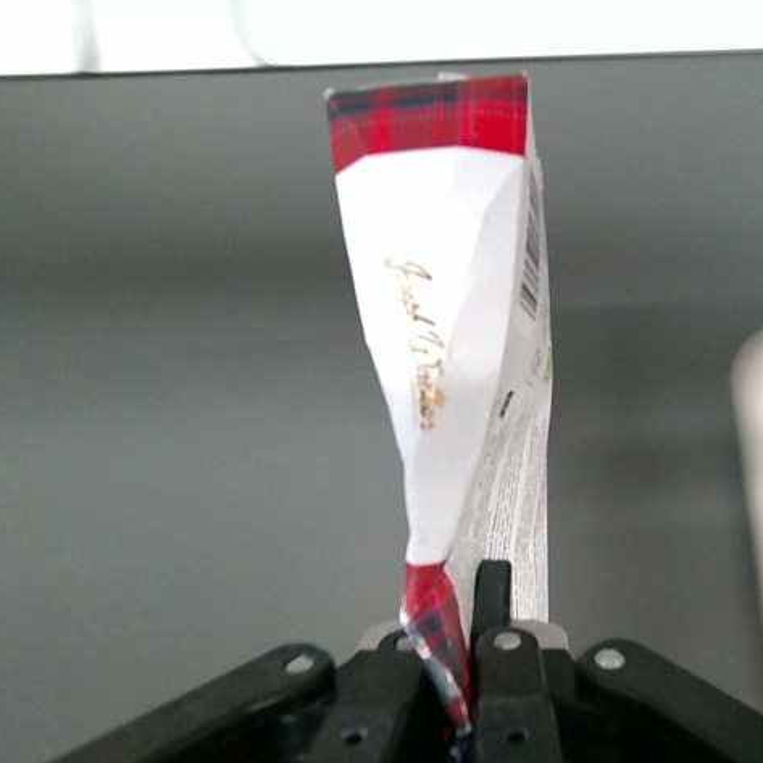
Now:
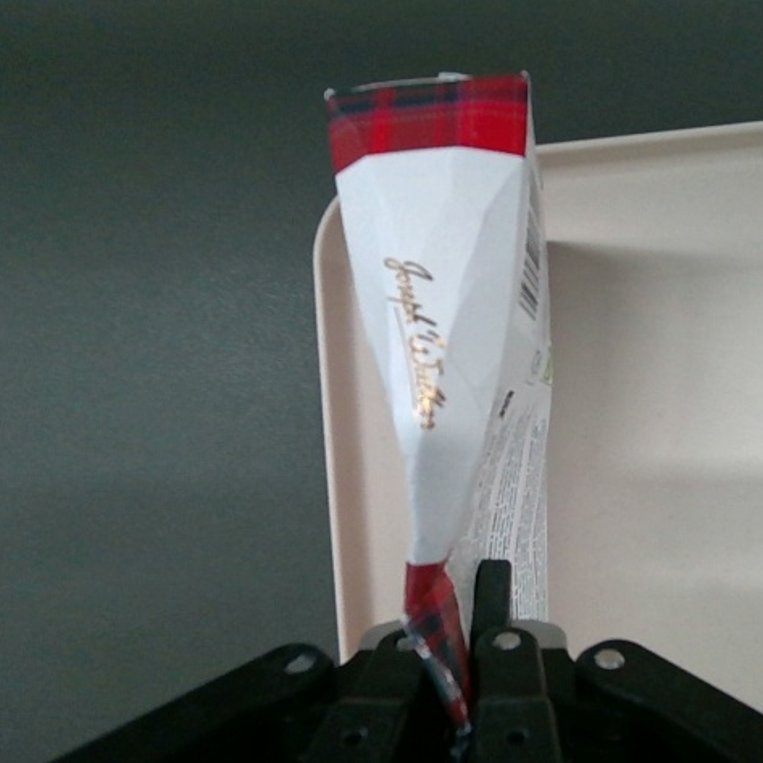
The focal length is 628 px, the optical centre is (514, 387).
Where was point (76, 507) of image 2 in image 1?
[578, 560]
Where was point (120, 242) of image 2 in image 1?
[599, 381]
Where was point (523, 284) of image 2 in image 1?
moved
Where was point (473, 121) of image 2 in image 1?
moved
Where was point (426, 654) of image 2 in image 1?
on the gripper
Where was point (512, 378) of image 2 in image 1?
moved
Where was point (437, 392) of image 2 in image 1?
moved
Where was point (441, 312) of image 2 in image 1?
moved
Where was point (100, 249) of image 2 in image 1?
[585, 386]
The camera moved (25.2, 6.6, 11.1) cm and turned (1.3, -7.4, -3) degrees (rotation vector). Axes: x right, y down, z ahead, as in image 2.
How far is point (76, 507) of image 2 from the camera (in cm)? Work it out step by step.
Same point in image 1: (578, 560)
Lens distortion: small
With the camera's turn undone = (578, 560) rotated by (-1.3, 7.4, 3) degrees = (652, 585)
Shift in x = 652 - 76 = 576 px
Pixels from centre = 652 - 514 = 138 px
Depth = (focal length * move right - pixels from centre * move ahead) / shift = (628 * 25.2 - 138 * 11.1) / 576 = (15825.6 - 1531.8) / 576 = 14293.8 / 576 = 24.8 cm
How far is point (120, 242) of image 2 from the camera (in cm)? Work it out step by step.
Same point in image 1: (599, 381)
Lens distortion: small
With the camera's turn undone = (599, 381) rotated by (-1.3, 7.4, 3) degrees = (683, 402)
Shift in x = 683 - 120 = 563 px
Pixels from centre = 683 - 514 = 169 px
Depth = (focal length * move right - pixels from centre * move ahead) / shift = (628 * 25.2 - 169 * 11.1) / 563 = (15825.6 - 1875.9) / 563 = 13949.7 / 563 = 24.8 cm
